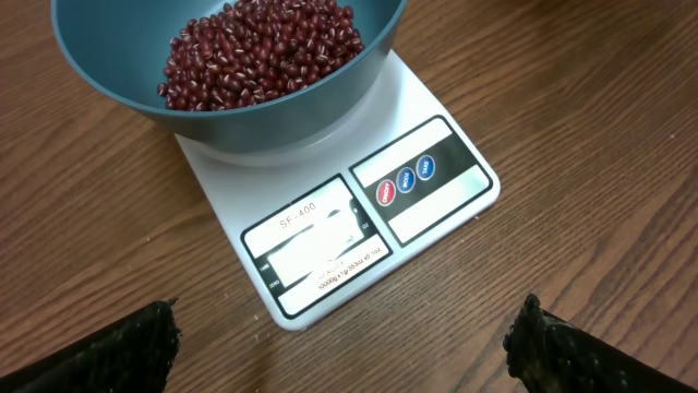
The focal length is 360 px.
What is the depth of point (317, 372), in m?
0.19
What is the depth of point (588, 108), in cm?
24.1
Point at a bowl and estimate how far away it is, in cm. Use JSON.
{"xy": [115, 34], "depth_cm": 18.7}
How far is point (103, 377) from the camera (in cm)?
6.9
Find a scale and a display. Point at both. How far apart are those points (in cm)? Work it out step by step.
Scale: at (333, 205), depth ≈ 20.5 cm
Display: at (313, 245), depth ≈ 19.8 cm
Offset in the image plane ≈ 2.4 cm
Depth offset = 20.5 - 19.8 = 0.7 cm
Straight-line distance = √(offset in the image plane² + depth offset²) = √(2.4² + 0.7²) = 2.5 cm
